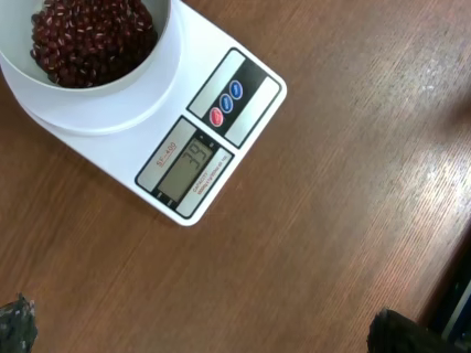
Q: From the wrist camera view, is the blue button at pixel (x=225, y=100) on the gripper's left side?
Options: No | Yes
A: No
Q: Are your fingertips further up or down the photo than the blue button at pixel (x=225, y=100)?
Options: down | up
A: down
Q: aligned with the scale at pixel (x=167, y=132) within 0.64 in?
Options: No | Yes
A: No
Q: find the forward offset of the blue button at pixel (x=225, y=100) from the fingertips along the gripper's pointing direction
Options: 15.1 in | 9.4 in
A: 9.4 in
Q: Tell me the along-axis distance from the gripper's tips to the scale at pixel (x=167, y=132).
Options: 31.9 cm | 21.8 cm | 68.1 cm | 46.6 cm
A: 21.8 cm
